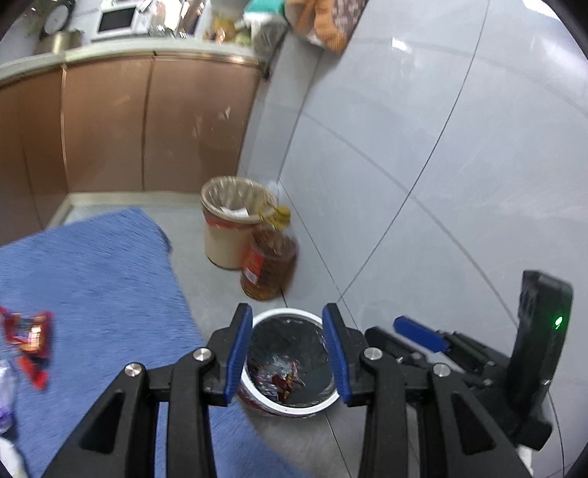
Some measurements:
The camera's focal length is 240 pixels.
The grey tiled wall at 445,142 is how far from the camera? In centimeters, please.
30.7 centimetres
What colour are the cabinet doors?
Brown
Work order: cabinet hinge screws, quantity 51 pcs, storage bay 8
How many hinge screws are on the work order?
The work order lists 51 pcs of hinge screws.
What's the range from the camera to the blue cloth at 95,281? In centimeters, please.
21.3 centimetres
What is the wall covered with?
Large glossy tiles
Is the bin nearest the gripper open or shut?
Open
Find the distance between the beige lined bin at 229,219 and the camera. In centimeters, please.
72.3 centimetres
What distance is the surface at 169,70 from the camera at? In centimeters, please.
64.7 centimetres
